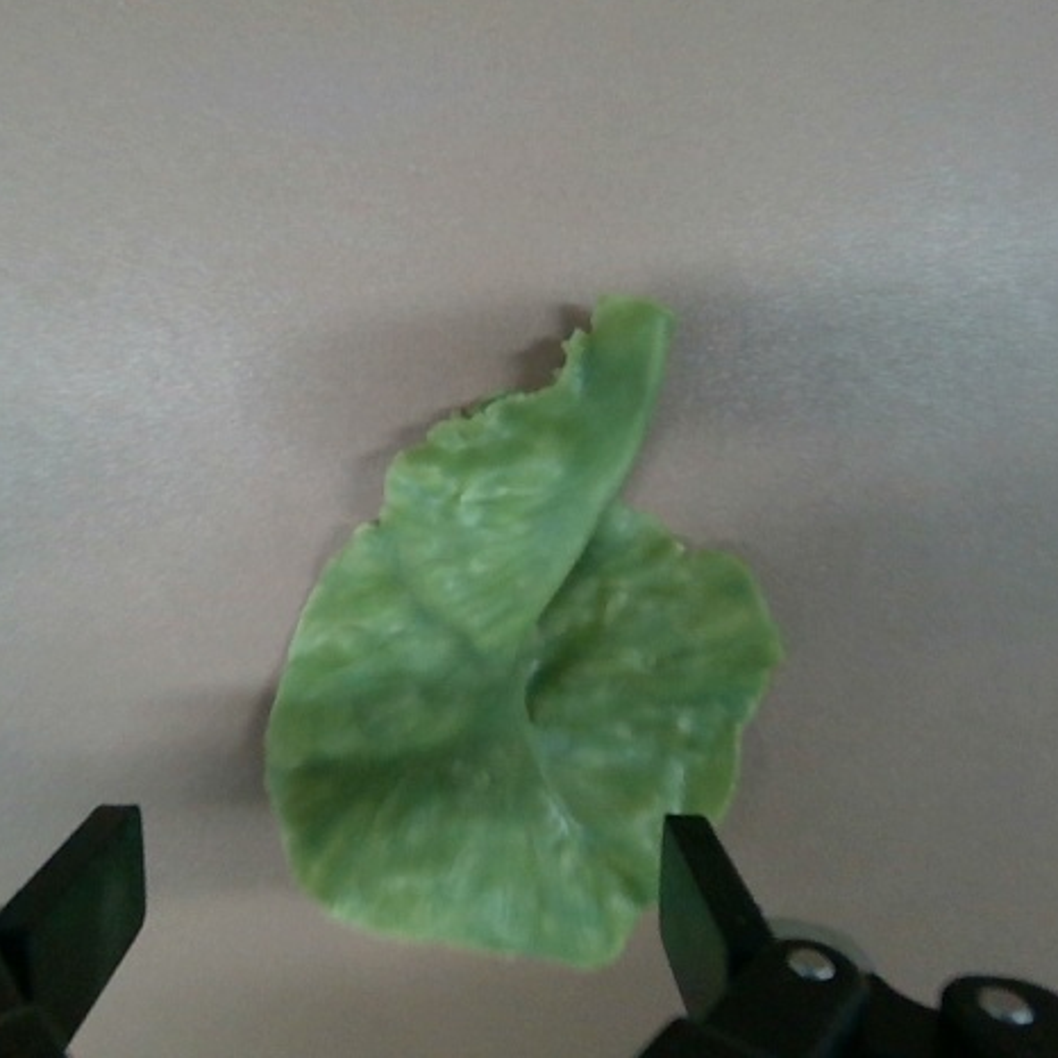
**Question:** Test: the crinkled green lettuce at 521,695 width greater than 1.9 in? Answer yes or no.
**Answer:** Yes.

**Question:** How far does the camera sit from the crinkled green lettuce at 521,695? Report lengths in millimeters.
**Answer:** Around 195 mm.

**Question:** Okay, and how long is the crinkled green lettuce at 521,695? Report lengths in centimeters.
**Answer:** Around 14.8 cm.

